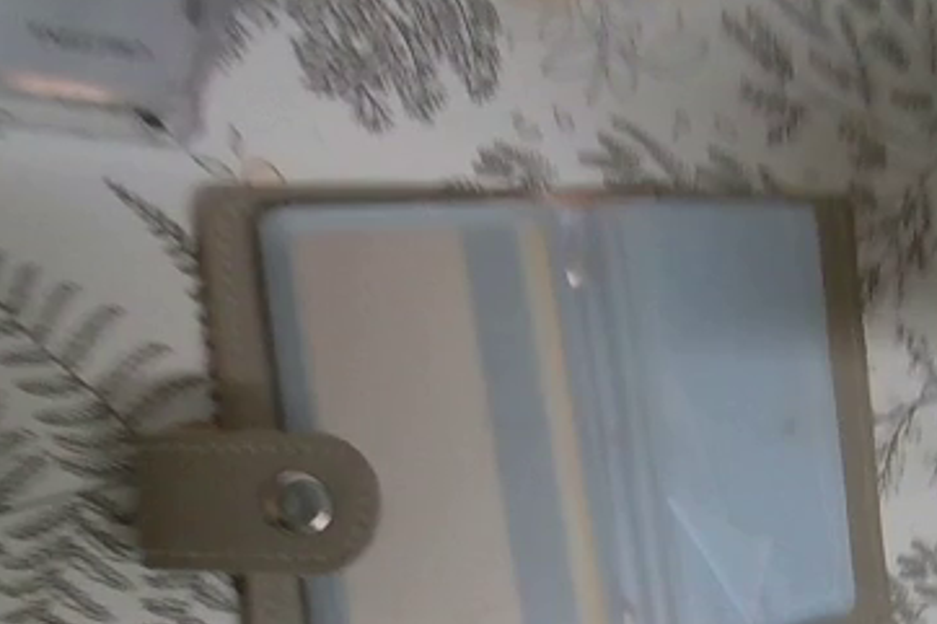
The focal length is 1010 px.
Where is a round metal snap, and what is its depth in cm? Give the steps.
Position in the image: (293, 498)
Edge pixels: (267, 488), (330, 519)
Apparent size = √((330 − 267)² + (519 − 488)²) = 70 px
Real size ≈ 1.1 cm
Depth = focal length × real size / apparent size = 1010 × 1.1 / 70 = 15.9 cm
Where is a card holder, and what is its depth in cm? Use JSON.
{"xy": [537, 456], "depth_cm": 19.3}
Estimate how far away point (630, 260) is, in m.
0.208
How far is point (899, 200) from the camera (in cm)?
26.1
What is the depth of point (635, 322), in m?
0.207
